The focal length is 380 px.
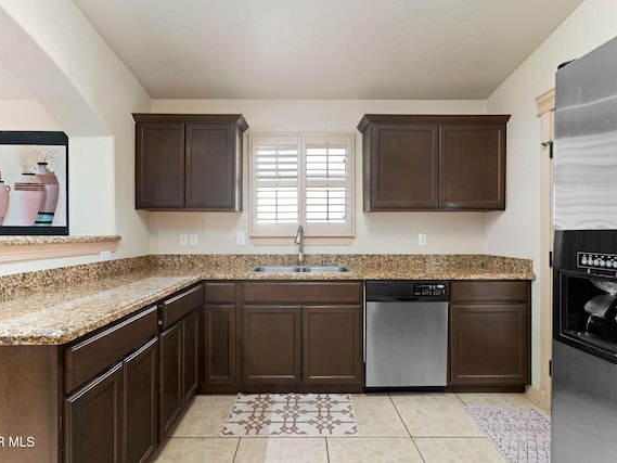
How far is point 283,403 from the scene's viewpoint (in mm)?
2733

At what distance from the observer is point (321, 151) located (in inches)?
141

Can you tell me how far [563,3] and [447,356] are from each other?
2.39 metres

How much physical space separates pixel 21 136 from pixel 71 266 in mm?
1481

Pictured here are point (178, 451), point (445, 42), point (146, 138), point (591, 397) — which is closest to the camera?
point (591, 397)

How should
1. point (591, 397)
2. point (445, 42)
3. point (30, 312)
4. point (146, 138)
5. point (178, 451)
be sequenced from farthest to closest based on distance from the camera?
point (146, 138)
point (445, 42)
point (178, 451)
point (30, 312)
point (591, 397)

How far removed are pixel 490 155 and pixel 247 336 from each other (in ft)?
8.12

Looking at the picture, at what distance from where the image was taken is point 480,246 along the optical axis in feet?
11.8

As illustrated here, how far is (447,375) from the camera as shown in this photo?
2.89 meters

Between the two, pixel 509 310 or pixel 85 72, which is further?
pixel 509 310

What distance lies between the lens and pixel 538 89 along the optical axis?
9.01 feet

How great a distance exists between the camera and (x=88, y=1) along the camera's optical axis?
2.17 meters

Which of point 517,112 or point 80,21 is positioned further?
point 517,112

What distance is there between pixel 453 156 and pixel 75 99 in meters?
2.81

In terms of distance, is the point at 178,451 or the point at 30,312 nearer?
the point at 30,312

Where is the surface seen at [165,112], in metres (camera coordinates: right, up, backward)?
(-1.34, 1.12, -3.56)

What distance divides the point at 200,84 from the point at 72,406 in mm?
2683

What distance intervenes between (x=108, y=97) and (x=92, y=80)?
0.77 ft

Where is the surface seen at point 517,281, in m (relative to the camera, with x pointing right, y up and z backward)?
(1.57, -0.37, -2.87)

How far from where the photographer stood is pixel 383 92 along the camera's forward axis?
3419mm

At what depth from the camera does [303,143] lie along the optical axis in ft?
11.7

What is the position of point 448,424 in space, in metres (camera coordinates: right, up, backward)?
(0.90, -1.24, -2.46)

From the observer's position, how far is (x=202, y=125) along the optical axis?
3.16m
